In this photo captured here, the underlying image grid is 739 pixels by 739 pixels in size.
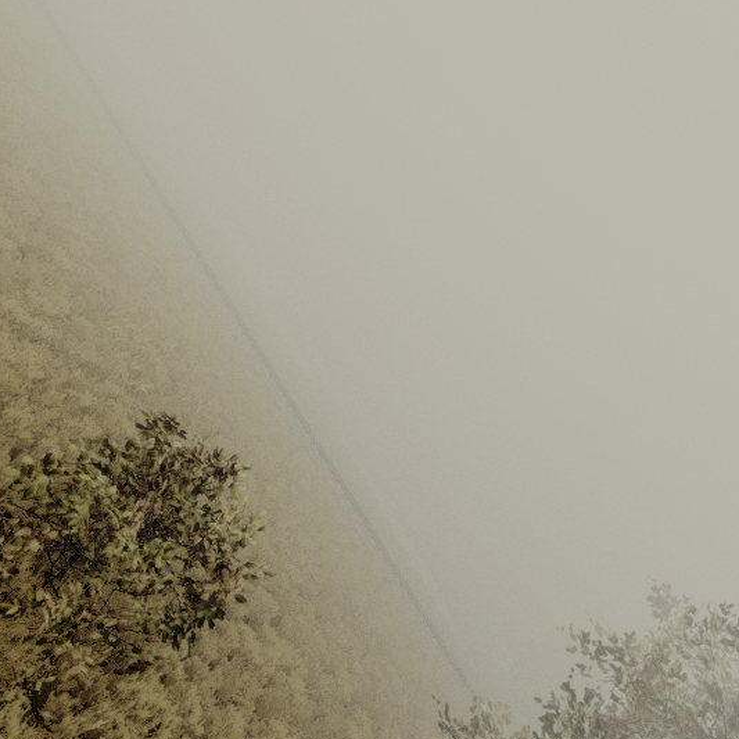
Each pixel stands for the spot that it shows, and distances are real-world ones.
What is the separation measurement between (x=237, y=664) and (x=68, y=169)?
16742 mm

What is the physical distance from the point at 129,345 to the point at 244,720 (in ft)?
31.9

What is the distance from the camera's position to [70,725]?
507 centimetres

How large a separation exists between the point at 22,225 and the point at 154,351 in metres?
4.10

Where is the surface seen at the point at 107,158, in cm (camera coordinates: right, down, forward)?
(-1314, -1049, 2344)

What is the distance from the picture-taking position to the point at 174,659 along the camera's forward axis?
24.1 ft

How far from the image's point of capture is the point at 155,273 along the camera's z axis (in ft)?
63.4

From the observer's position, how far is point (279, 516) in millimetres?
15871

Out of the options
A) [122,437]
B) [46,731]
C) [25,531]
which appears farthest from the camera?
[122,437]

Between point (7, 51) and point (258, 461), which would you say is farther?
point (7, 51)

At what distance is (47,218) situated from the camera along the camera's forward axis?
1274 cm

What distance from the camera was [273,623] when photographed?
1141 centimetres

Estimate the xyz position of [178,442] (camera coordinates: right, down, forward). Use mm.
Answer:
(-2406, 945, 5642)

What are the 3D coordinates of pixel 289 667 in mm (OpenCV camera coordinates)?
(-1966, 7307, 10538)

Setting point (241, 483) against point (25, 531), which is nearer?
point (25, 531)

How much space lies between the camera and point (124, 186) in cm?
2333

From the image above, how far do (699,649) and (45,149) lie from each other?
23.1m

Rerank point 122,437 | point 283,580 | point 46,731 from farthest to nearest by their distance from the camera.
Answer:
1. point 283,580
2. point 122,437
3. point 46,731

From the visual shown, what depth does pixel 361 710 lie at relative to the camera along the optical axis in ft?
41.6

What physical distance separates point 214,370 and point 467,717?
26532 mm

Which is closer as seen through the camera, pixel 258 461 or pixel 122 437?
pixel 122 437
